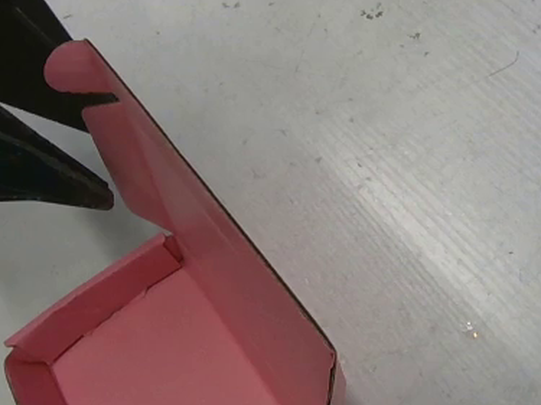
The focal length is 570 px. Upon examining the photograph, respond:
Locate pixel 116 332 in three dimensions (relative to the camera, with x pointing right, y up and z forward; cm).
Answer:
(-6.8, -5.8, 25.8)

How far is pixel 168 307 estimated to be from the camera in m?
0.253

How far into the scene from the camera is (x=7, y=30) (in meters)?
0.206

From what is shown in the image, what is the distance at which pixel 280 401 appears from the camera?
219 mm

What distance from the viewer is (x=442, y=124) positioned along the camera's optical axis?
245 millimetres

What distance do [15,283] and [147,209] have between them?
83 mm

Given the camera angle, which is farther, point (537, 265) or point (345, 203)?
point (345, 203)

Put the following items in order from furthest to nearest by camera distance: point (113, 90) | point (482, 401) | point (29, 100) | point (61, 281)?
point (61, 281) > point (29, 100) > point (482, 401) > point (113, 90)

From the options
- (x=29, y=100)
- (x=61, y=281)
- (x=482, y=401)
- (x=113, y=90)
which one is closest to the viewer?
(x=113, y=90)

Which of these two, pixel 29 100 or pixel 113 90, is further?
pixel 29 100

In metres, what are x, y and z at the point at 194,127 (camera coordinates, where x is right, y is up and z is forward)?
(-0.036, 0.036, 0.279)

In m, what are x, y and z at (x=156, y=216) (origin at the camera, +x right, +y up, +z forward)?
(-0.049, -0.006, 0.256)

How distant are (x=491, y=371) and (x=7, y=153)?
0.193 metres

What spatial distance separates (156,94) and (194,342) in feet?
0.405

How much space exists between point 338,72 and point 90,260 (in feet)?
0.478

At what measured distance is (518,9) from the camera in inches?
9.75

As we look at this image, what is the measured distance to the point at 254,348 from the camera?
0.226 meters

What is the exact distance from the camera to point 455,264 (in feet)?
0.750

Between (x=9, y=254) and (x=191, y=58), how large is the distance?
0.131 m

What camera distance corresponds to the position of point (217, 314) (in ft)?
0.798

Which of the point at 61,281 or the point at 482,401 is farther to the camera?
the point at 61,281

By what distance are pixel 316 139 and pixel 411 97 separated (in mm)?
47

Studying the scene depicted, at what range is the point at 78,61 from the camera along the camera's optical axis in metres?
0.188
